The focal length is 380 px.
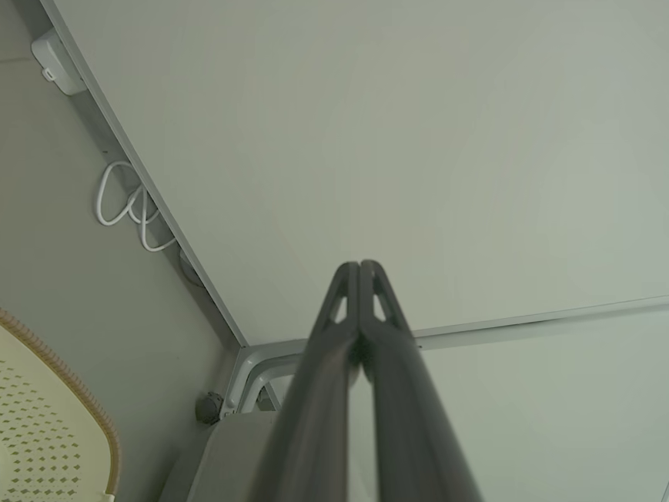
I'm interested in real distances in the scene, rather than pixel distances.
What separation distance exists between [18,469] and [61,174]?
0.434 m

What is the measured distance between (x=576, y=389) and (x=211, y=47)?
116.4 cm

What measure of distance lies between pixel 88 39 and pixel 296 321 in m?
0.666

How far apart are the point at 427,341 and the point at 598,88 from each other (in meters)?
0.638

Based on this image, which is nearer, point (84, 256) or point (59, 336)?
point (59, 336)

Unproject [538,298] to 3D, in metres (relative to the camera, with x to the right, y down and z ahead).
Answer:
(0.466, 0.109, 0.818)

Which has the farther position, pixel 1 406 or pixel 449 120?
pixel 449 120

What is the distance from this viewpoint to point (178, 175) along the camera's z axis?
0.728 m

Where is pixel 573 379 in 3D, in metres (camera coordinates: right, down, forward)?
(0.640, 0.345, 0.945)

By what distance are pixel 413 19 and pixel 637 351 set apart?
936 mm

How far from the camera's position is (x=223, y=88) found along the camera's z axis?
2.058 ft

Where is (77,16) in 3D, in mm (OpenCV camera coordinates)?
(-393, -359, 587)

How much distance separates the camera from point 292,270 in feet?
2.742

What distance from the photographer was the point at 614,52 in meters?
0.527

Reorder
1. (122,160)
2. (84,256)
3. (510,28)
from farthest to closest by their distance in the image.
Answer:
(122,160) > (84,256) > (510,28)

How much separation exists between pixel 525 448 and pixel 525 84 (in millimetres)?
1112

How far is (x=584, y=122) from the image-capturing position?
592 millimetres

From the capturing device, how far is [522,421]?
1.070 m

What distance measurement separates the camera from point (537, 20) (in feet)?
1.704

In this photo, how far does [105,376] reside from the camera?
0.668m

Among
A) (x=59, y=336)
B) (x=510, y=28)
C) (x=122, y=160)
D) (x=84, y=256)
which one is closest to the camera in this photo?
(x=510, y=28)

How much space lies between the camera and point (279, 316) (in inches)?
36.31
